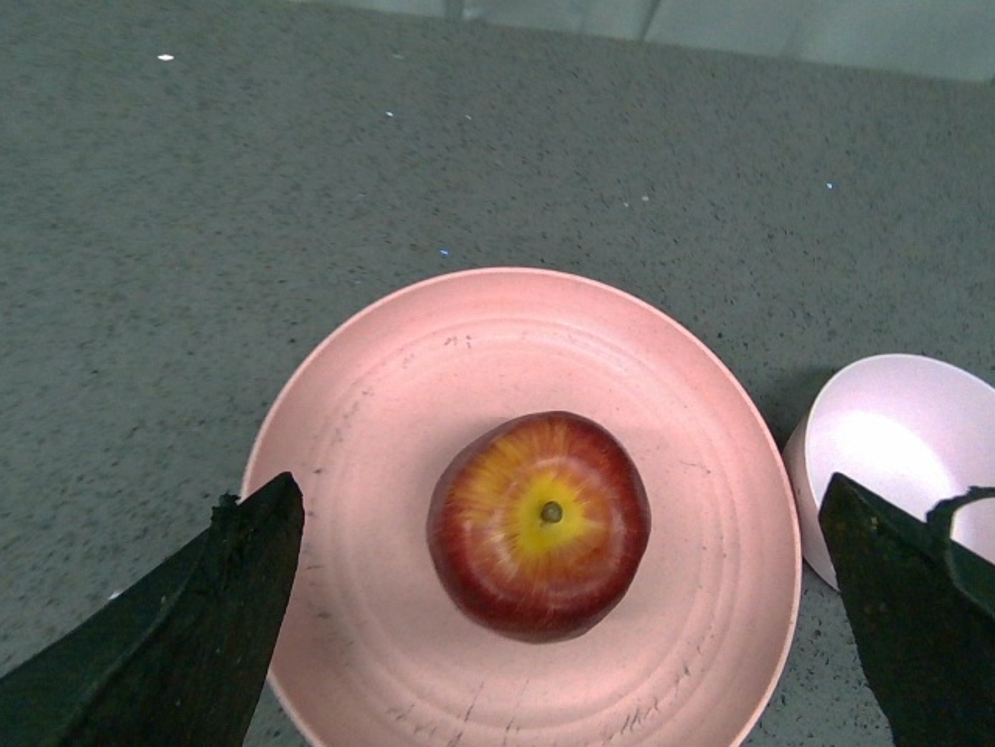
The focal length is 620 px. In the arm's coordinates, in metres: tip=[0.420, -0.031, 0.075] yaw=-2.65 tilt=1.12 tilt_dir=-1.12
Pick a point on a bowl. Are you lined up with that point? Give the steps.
Bowl: at (904, 420)
Spot straight below the gripper: (479, 671)
Error right in the picture ≈ 0.207 m
Error up in the picture ≈ 0.116 m
Picture right, in the arm's axes = (cos(yaw), sin(yaw)) = (cos(-2.65), sin(-2.65)) = (-0.882, -0.472)
Picture up, in the arm's axes = (-sin(yaw), cos(yaw)) = (0.472, -0.882)
Move = error right * picture right + error up * picture up = 0.207 * (-0.882, -0.472) + 0.116 * (0.472, -0.882) = (-0.128, -0.200) m
Goal = tip + move = (0.420, -0.031) + (-0.128, -0.200) = (0.292, -0.231) m
Distance to move = sqrt((-0.128)^2 + (-0.200)^2) = 0.237 m
Lined up (within 0.02 m)? 0.237 >= 0.02, so no
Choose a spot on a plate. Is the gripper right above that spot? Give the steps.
Plate: at (381, 665)
Spot straight below the gripper: (479, 671)
Error right in the picture ≈ -0.039 m
Error up in the picture ≈ 0.002 m
Picture right, in the arm's axes = (cos(yaw), sin(yaw)) = (cos(-2.65), sin(-2.65)) = (-0.882, -0.472)
Picture up, in the arm's axes = (-sin(yaw), cos(yaw)) = (0.472, -0.882)
Move = error right * picture right + error up * picture up = -0.039 * (-0.882, -0.472) + 0.002 * (0.472, -0.882) = (0.035, 0.017) m
Goal = tip + move = (0.420, -0.031) + (0.035, 0.017) = (0.455, -0.014) m
Distance to move = sqrt(0.035^2 + 0.017^2) = 0.039 m
Lined up (within 0.02 m)? 0.039 >= 0.02, so no
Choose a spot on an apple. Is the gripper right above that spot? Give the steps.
Apple: at (537, 528)
Spot straight below the gripper: (479, 671)
Error right in the picture ≈ 0.012 m
Error up in the picture ≈ 0.031 m
Picture right, in the arm's axes = (cos(yaw), sin(yaw)) = (cos(-2.65), sin(-2.65)) = (-0.882, -0.472)
Picture up, in the arm's axes = (-sin(yaw), cos(yaw)) = (0.472, -0.882)
Move = error right * picture right + error up * picture up = 0.012 * (-0.882, -0.472) + 0.031 * (0.472, -0.882) = (0.004, -0.033) m
Goal = tip + move = (0.420, -0.031) + (0.004, -0.033) = (0.424, -0.064) m
Distance to move = sqrt(0.004^2 + (-0.033)^2) = 0.033 m
Lined up (within 0.02 m)? 0.033 >= 0.02, so no
